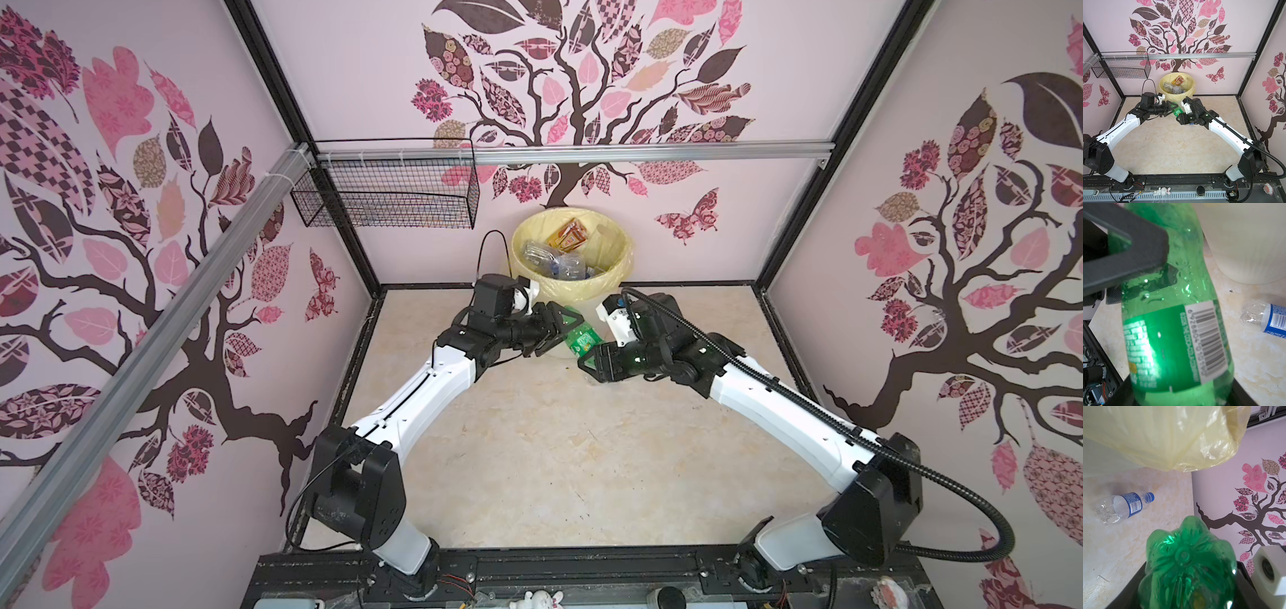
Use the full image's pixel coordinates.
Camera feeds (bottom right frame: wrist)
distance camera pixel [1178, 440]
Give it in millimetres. Roughly 60 mm
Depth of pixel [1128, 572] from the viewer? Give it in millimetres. Roughly 328 mm
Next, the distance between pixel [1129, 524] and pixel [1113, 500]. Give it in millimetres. Roughly 96 mm
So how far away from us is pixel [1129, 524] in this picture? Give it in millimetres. Roughly 333 mm
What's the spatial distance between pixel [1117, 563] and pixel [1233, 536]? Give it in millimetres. Roughly 601 mm
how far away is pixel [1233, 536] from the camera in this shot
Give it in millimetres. Roughly 677 mm
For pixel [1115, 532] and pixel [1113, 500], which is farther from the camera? Pixel [1115, 532]
